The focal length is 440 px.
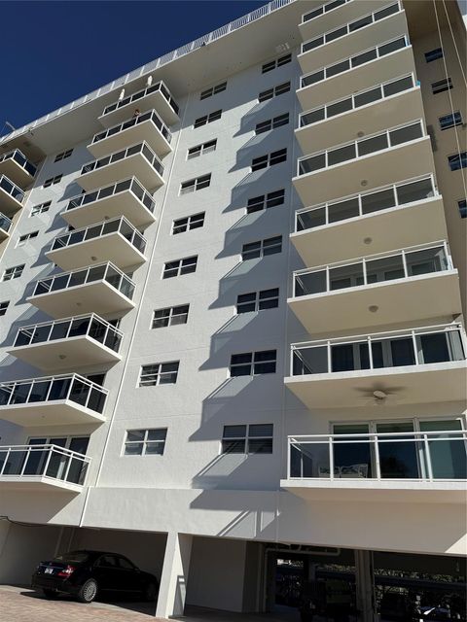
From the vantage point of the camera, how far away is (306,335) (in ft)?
47.4

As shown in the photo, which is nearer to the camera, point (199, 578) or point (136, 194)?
point (199, 578)

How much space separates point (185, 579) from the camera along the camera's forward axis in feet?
41.5

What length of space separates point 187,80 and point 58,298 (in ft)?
51.4

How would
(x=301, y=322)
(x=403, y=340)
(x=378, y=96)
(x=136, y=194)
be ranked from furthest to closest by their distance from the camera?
(x=136, y=194)
(x=378, y=96)
(x=301, y=322)
(x=403, y=340)

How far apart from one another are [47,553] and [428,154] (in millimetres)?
20194

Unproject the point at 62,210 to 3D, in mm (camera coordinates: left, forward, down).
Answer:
(10170, 26484, -5998)

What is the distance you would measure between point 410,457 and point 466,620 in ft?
19.9

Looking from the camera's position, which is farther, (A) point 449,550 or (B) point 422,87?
(B) point 422,87

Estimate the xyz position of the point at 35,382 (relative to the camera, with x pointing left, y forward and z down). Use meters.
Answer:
(7.63, 17.14, 2.76)

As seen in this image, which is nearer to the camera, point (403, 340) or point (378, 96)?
point (403, 340)

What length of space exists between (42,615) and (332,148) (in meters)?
16.7

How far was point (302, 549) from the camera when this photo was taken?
46.7 feet

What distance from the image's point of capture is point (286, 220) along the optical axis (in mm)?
17500

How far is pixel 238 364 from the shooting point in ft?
49.9

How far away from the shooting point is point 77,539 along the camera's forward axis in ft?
58.9

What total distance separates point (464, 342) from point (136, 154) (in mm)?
17937

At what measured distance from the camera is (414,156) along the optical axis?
15078mm

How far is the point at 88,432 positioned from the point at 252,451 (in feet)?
22.7

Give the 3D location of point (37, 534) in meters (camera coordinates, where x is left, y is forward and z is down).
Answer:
(7.53, 17.08, 8.58)

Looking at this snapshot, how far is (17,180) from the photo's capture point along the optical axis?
102ft

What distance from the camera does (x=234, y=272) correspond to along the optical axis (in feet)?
56.8

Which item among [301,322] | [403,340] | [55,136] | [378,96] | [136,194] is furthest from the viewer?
[55,136]
